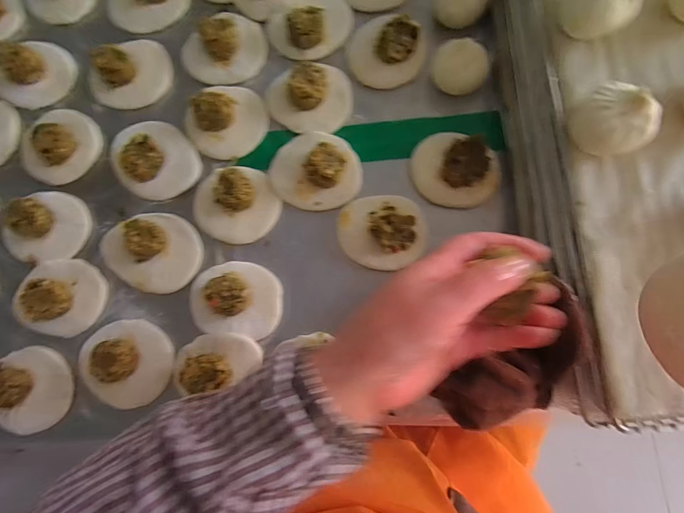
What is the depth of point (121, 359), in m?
0.332
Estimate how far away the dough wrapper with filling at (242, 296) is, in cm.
35.3
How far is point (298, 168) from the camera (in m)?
0.352
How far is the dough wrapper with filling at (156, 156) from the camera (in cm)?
37.9
